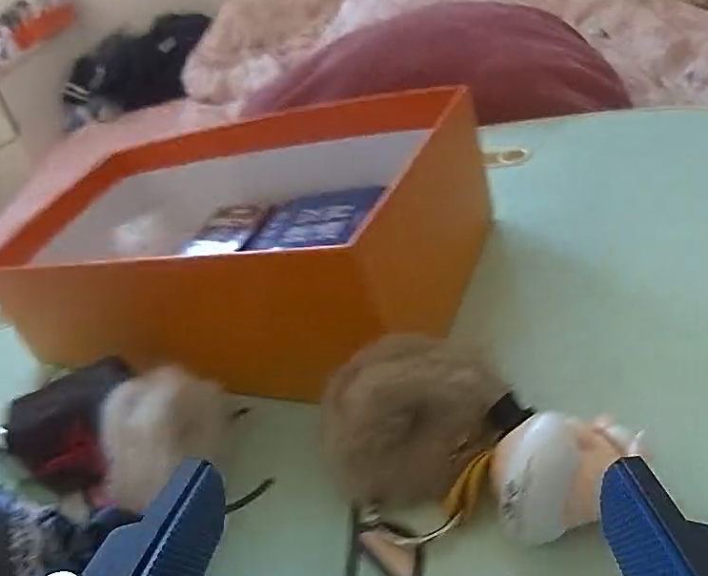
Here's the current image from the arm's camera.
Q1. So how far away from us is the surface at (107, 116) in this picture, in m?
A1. Its depth is about 1.427 m.

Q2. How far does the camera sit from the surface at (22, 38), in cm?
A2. It's roughly 134.4 cm from the lens.

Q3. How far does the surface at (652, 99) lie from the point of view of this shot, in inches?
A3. Maybe 22.0 in.

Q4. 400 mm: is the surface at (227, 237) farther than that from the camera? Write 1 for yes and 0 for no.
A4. 0

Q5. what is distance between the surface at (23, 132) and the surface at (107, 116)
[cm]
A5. They're about 23.5 cm apart.

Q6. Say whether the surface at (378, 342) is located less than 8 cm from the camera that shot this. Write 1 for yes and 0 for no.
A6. 0

